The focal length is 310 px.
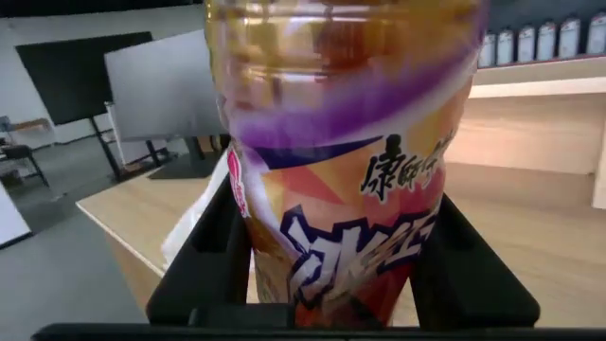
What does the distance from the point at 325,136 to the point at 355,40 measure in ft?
0.061

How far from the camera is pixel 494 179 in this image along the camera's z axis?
1.748 ft

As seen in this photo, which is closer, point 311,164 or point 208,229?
point 311,164

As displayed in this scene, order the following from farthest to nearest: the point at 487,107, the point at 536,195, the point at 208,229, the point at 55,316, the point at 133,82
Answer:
the point at 55,316, the point at 133,82, the point at 487,107, the point at 536,195, the point at 208,229

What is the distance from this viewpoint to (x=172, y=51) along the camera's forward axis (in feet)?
3.050

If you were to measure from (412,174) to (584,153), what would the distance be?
58.6cm

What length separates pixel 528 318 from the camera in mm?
63

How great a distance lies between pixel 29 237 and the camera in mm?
2982

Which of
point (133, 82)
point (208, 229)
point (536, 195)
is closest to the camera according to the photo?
point (208, 229)

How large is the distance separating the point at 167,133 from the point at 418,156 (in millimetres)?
1045

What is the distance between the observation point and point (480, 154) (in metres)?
0.588

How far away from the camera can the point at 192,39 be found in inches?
34.94

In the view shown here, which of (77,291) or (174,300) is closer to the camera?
(174,300)

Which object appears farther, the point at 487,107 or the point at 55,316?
the point at 55,316

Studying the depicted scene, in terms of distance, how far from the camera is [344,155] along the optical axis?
0.064m

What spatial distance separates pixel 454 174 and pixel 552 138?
0.512 feet

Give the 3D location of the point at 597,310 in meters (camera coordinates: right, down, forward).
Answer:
(0.279, 0.132, 0.290)

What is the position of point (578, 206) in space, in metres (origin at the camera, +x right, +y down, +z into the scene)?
(0.384, 0.050, 0.424)

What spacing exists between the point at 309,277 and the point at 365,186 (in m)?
0.031

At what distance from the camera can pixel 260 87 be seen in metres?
0.061

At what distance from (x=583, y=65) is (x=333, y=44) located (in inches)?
21.85

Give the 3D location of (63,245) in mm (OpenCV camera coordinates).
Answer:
(-2001, 647, 2619)

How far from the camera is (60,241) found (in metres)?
2.733
